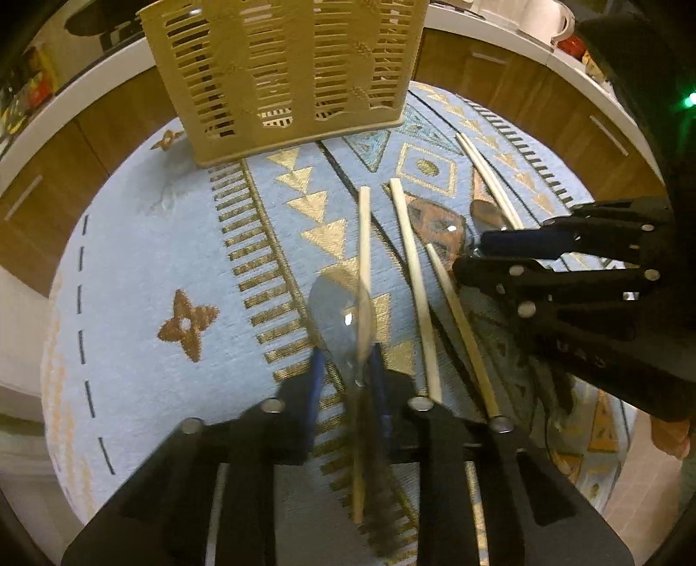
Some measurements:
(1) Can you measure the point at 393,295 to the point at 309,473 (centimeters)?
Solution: 10.4 centimeters
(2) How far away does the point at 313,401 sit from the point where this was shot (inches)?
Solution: 3.3 inches
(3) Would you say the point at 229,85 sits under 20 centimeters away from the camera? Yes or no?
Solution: yes
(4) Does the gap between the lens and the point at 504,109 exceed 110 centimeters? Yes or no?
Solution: no
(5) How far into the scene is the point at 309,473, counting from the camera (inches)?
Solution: 4.3 inches
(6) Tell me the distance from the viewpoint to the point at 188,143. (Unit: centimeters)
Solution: 18.9 centimeters
